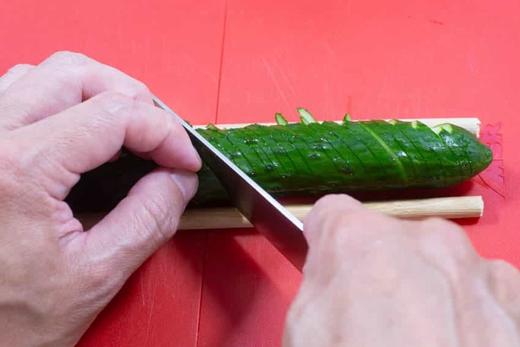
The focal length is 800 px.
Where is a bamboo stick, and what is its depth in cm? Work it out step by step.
Pixel: (299, 212)
Edges: (84, 222), (481, 206)
Apparent span = √((481 - 84)² + (222 - 206)²) = 397 px
Physical span ≈ 17.7 cm
Depth = focal length × physical span / apparent span = 800 × 17.7 / 397 = 35.7 cm
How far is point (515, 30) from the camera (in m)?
0.406
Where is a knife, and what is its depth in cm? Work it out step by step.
Pixel: (250, 198)
Edges: (154, 96), (305, 257)
Apparent span = √((305 - 154)² + (257 - 96)²) = 221 px
Physical span ≈ 8.7 cm
Depth = focal length × physical span / apparent span = 800 × 8.7 / 221 = 31.5 cm
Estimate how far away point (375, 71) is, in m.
0.399
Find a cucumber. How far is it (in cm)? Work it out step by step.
Pixel: (314, 160)
Edges: (80, 180), (487, 147)
Apparent span = √((487 - 80)² + (180 - 147)²) = 408 px
Physical span ≈ 17.7 cm
Depth = focal length × physical span / apparent span = 800 × 17.7 / 408 = 34.7 cm
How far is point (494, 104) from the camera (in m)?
0.388
